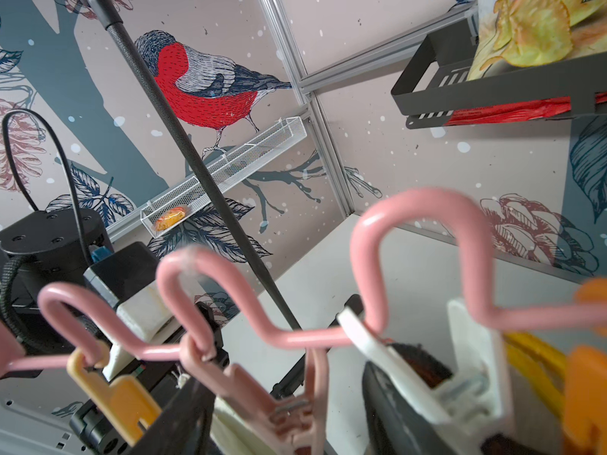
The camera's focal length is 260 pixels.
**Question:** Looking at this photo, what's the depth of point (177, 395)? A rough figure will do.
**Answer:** 7cm

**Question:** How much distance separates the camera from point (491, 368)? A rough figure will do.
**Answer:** 8cm

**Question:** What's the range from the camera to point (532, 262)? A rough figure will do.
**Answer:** 53cm

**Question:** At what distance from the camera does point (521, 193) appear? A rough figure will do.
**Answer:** 50cm

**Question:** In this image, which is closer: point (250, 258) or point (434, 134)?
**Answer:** point (250, 258)

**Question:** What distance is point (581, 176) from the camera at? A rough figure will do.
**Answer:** 43cm

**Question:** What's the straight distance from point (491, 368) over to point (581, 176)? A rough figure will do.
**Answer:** 53cm

